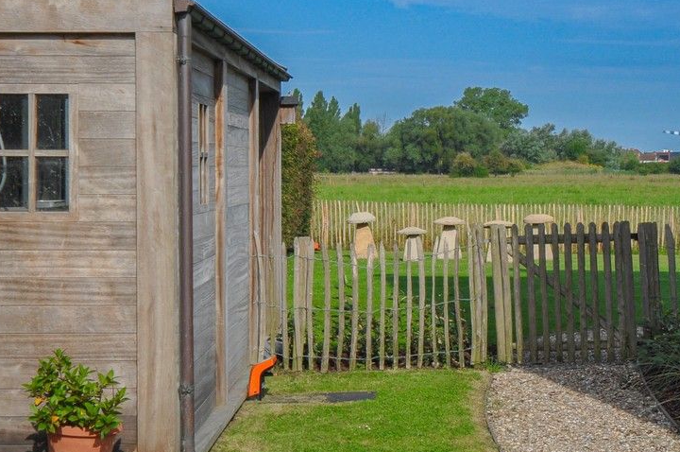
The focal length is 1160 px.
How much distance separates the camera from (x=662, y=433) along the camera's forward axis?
8.37 meters

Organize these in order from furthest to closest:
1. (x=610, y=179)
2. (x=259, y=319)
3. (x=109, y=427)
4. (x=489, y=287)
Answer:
(x=610, y=179), (x=489, y=287), (x=259, y=319), (x=109, y=427)

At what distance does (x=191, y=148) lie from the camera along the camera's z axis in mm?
7757

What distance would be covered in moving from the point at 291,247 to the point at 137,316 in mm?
13347

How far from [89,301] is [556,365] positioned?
5.69 metres

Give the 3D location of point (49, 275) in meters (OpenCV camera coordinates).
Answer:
(-1.84, 0.32, 7.61)

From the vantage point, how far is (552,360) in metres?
11.9

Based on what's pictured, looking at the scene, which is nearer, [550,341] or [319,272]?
[550,341]

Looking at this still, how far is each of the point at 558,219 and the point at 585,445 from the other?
79.2 feet

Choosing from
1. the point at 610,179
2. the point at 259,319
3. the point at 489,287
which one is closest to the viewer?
the point at 259,319

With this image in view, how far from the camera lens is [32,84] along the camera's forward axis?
7.60 meters

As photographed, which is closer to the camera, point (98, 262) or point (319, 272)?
point (98, 262)

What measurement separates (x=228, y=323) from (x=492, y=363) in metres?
3.40

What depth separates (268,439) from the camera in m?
8.54

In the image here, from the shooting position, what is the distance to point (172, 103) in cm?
744

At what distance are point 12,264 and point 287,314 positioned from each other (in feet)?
14.7

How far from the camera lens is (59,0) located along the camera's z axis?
294 inches

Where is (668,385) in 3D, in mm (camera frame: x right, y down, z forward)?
(2906, 1411, 10031)

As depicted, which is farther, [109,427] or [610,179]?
[610,179]

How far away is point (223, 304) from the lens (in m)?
9.22

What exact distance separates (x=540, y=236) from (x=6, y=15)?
627 centimetres

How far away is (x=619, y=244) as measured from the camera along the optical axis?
38.6 ft

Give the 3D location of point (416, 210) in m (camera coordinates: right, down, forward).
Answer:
(2.05, -0.41, 31.08)
